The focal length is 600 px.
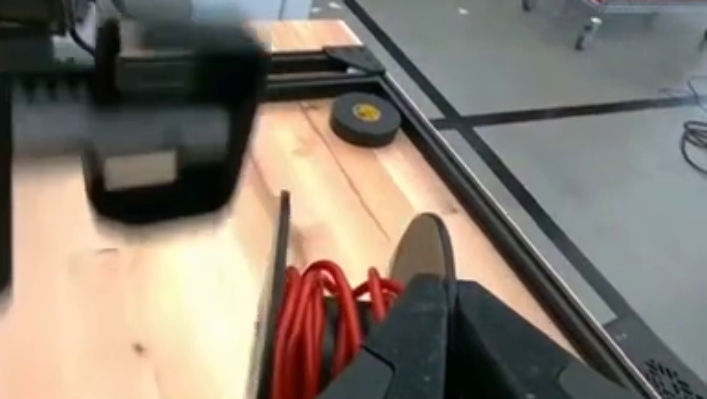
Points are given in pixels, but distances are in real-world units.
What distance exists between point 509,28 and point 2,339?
2.884 metres

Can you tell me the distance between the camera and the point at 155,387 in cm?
39.5

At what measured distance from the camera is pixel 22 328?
40.9cm

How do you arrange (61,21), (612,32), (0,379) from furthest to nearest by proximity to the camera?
(612,32) > (61,21) > (0,379)

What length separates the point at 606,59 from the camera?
2.902 m

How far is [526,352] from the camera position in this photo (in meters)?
0.074

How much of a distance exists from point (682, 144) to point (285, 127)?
2.314 m

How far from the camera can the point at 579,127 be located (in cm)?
233.6

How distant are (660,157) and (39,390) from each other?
7.933 feet

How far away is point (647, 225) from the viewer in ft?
6.400

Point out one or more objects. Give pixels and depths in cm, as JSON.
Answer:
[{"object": "small round black reel", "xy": [335, 324], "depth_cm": 10.7}]

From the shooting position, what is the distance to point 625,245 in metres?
1.852

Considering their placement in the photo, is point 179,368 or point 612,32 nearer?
point 179,368

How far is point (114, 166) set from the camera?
152 millimetres

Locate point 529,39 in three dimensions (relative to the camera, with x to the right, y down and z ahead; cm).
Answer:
(87.6, -79.2, 288.6)

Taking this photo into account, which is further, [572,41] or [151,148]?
[572,41]

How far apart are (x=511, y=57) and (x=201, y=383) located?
8.355 ft

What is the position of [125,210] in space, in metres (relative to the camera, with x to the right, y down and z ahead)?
(-0.057, 0.003, 0.153)
